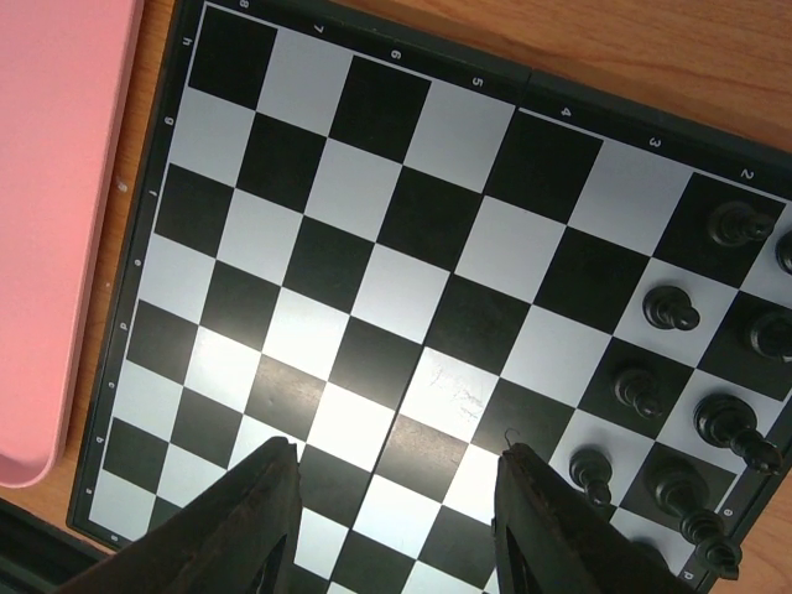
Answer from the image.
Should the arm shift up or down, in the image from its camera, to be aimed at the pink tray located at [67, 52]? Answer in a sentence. To aim directly at the pink tray located at [67, 52], the end effector must shift, in its own camera frame, up.
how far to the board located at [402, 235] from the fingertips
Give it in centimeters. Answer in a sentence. Right now, the board located at [402, 235] is 10.9 centimetres from the gripper tips.
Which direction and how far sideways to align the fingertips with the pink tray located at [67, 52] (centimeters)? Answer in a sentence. Lining my fingers up with the pink tray located at [67, 52] takes a sideways move of 15.3 centimetres to the left.
